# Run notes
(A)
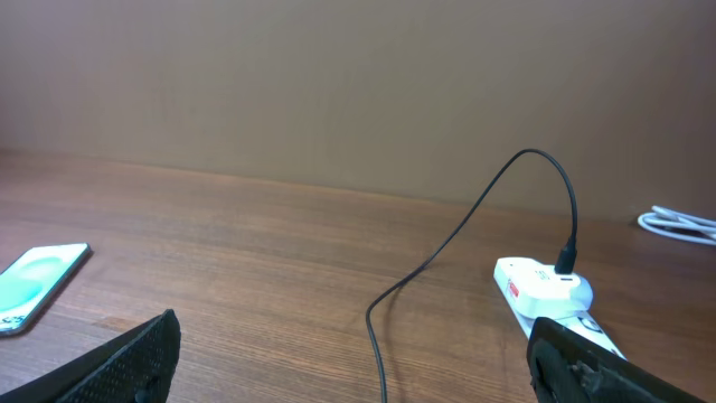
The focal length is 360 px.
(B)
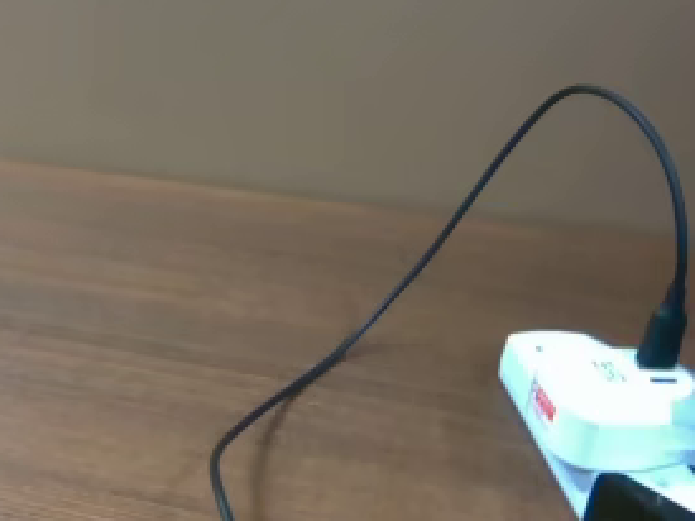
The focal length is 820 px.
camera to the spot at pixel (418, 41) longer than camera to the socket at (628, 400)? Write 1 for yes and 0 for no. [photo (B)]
1
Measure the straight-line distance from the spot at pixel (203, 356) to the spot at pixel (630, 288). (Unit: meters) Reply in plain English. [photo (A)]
Estimated: 0.469 m.
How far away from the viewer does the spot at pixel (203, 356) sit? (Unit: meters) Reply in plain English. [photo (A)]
Close to 0.315 m.
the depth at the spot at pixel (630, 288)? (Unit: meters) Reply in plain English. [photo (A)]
Depth: 0.421 m.
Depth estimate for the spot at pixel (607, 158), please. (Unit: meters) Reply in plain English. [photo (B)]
Roughly 0.607 m.
